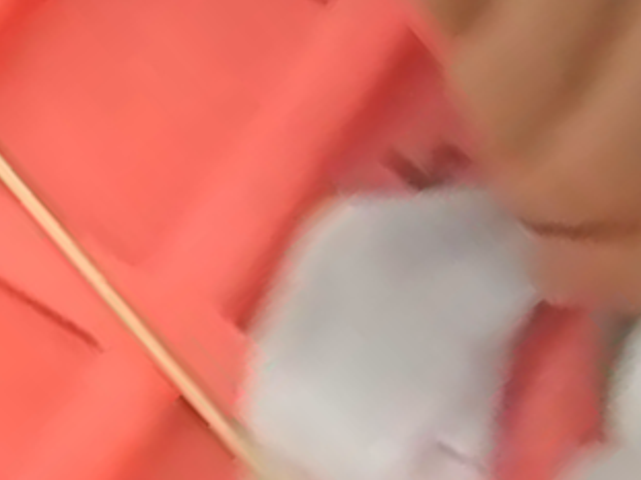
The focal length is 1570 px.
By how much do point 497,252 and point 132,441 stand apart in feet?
0.241

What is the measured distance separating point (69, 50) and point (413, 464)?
0.103 meters

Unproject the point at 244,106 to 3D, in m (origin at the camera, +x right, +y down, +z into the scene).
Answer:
(-0.014, -0.025, 0.293)

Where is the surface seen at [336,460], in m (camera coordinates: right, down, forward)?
(0.003, 0.038, 0.270)

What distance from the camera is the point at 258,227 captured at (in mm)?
285

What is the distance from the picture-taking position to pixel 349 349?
0.276m

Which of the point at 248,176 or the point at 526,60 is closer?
the point at 526,60

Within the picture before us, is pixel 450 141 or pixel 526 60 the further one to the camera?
pixel 450 141

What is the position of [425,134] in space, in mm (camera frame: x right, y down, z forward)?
(20, -20, 300)

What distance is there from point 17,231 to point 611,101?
12.9cm

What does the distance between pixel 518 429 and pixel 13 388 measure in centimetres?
9.0

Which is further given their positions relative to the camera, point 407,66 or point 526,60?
point 407,66

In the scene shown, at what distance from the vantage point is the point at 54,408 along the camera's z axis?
0.927 ft

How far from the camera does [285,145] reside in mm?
290

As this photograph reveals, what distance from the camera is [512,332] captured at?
27.9 cm

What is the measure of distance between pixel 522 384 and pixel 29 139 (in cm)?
10.2

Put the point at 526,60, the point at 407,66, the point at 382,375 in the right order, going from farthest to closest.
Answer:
the point at 407,66 → the point at 382,375 → the point at 526,60

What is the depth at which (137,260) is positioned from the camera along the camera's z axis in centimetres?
28.6

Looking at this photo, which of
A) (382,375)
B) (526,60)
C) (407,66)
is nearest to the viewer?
(526,60)

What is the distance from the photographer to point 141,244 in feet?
0.940

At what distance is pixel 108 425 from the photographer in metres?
0.281

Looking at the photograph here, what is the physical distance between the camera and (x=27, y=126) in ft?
0.969

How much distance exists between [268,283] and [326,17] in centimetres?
5.3
